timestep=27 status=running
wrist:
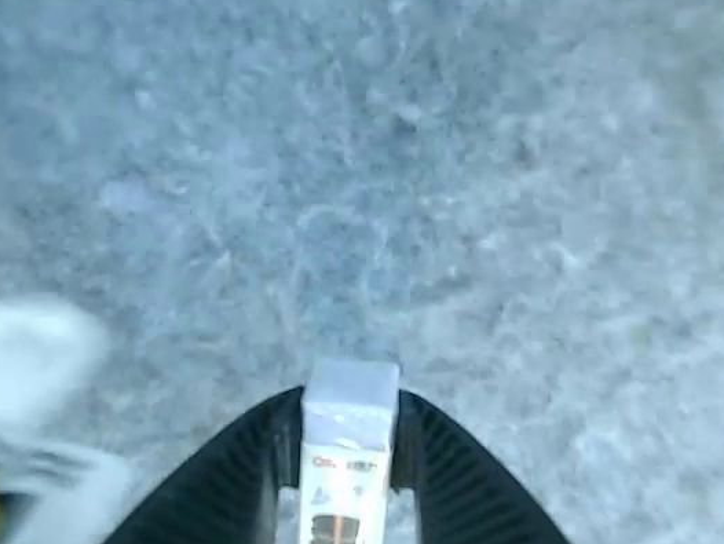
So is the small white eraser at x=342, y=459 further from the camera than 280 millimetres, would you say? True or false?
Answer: False.
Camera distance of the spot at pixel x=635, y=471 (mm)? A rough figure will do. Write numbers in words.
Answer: One hundred sixty-nine millimetres.
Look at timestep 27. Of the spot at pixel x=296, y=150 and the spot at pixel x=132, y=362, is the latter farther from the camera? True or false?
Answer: True.
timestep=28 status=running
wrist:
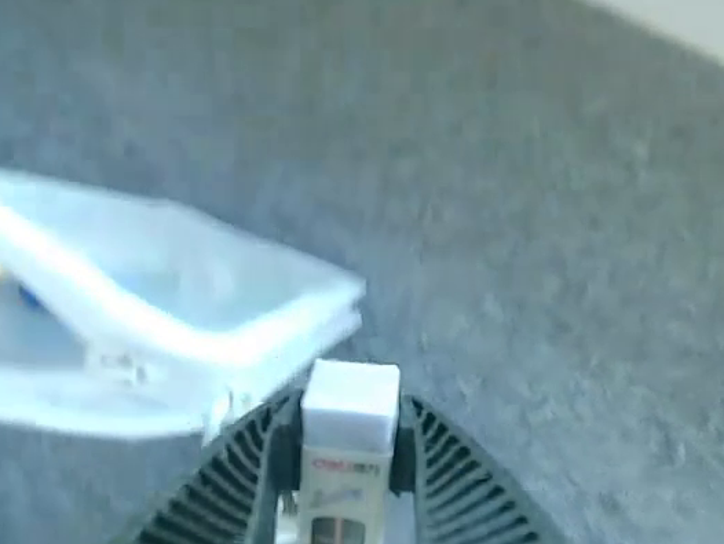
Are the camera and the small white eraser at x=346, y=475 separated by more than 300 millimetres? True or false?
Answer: False.
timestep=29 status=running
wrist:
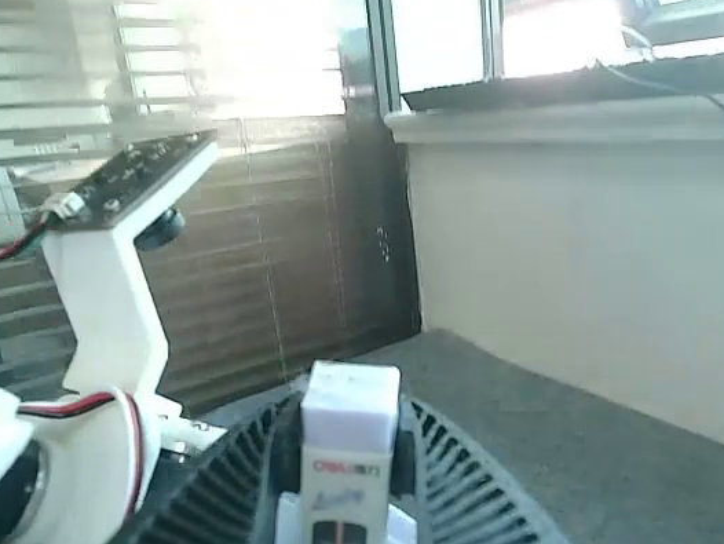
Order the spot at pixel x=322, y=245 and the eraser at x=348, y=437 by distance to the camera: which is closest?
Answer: The eraser at x=348, y=437.
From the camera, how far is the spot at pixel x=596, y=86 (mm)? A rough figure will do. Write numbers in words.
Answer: Five hundred fifty-two millimetres.
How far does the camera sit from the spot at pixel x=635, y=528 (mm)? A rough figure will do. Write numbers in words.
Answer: Four hundred twenty-four millimetres.
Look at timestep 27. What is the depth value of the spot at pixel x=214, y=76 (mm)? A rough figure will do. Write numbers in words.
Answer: One hundred thirty-four millimetres.
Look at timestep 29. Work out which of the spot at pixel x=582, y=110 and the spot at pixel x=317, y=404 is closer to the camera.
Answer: The spot at pixel x=317, y=404.
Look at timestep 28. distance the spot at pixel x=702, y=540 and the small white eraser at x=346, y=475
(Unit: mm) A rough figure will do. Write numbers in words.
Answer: Two hundred thirty-one millimetres.
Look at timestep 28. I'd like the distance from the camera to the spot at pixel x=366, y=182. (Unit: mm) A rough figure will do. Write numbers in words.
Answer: Three hundred seventy-two millimetres.
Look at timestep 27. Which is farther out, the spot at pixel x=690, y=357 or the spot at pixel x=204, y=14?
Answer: The spot at pixel x=690, y=357.
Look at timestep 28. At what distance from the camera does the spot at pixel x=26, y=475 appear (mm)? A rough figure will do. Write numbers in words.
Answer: Two hundred ninety-nine millimetres.
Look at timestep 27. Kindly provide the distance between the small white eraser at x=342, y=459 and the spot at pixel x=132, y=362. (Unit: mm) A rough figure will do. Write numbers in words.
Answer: Seventy-nine millimetres.
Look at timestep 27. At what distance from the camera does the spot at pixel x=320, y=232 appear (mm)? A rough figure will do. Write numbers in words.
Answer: One hundred forty-six millimetres.
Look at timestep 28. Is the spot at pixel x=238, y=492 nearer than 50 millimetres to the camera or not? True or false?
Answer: False.
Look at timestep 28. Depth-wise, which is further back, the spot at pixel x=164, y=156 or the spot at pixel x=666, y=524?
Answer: The spot at pixel x=164, y=156.
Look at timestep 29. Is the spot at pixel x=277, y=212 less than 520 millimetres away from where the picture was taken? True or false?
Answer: False.
